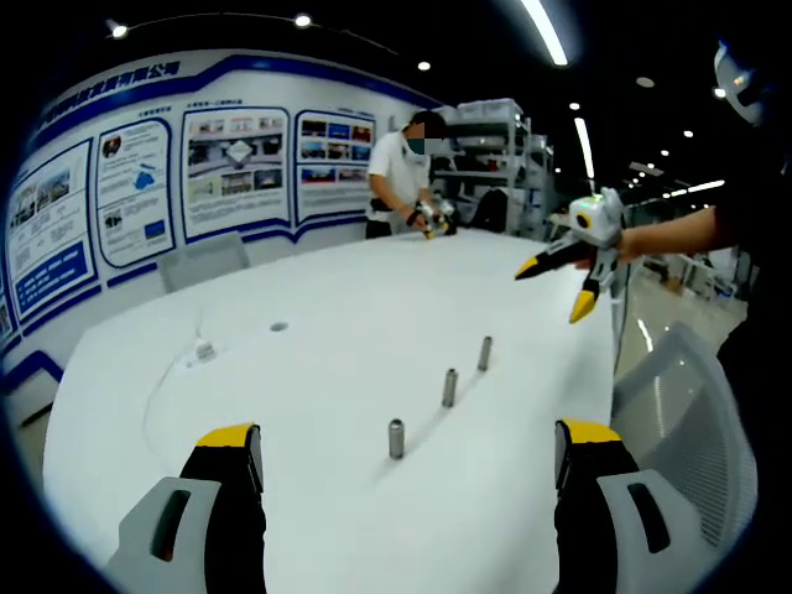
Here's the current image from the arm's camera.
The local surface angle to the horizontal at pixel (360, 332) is 0°.
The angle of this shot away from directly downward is 67°.
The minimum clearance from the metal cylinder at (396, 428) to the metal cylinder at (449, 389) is 3.6 in.
